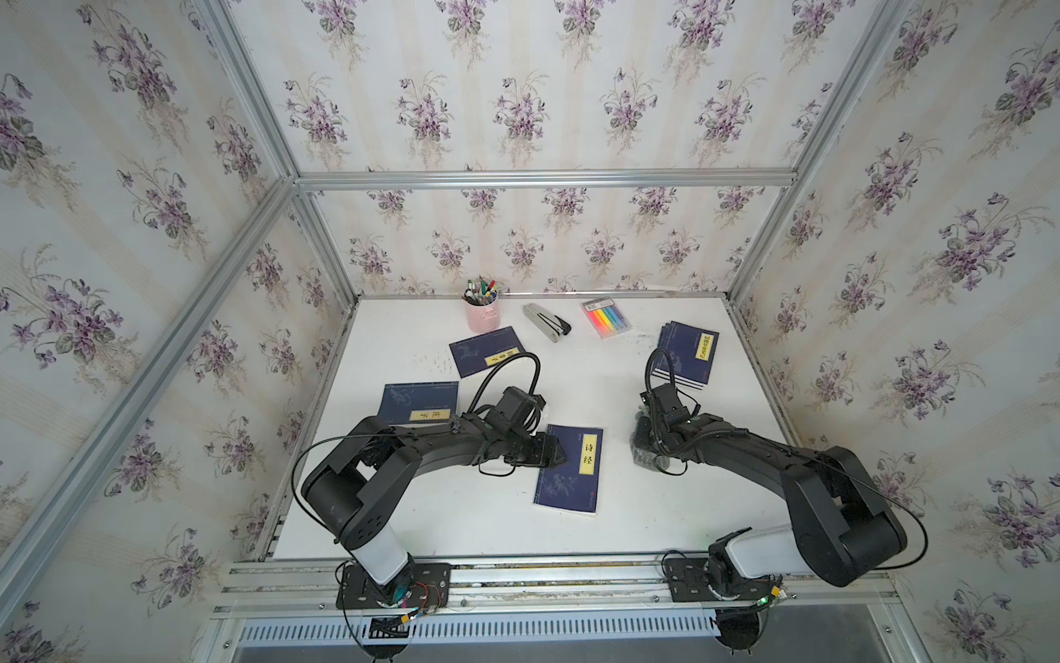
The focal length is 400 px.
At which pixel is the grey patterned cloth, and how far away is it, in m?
(643, 458), 0.901 m
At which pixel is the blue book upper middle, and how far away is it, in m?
(692, 348), 1.082 m
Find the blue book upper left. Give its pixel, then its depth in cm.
(475, 354), 108.6 cm
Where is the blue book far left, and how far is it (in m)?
(406, 404), 0.984 m
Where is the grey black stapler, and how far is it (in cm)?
(553, 330), 112.0 cm
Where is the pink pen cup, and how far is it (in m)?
(483, 320), 1.081 m
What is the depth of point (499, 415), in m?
0.731
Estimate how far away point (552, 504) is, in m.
0.839
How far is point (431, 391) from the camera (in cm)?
101.5
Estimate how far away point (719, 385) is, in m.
1.026
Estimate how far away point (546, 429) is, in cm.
94.7
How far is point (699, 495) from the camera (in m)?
0.859
